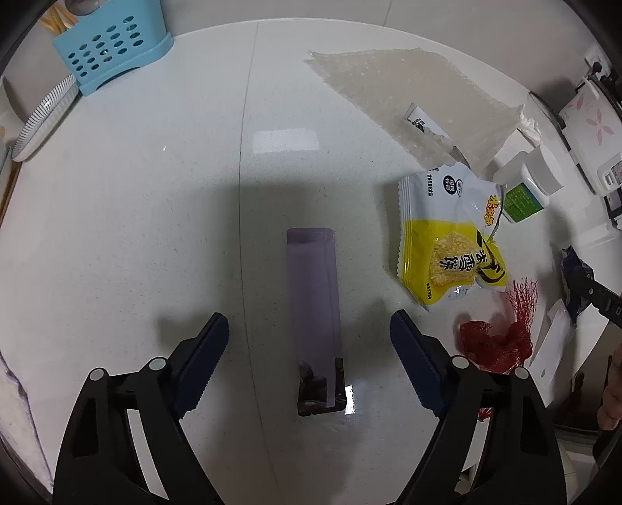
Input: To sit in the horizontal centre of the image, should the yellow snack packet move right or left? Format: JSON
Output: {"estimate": "left"}
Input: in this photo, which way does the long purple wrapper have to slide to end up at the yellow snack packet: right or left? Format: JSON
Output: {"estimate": "right"}
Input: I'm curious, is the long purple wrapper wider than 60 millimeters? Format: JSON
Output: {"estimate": false}
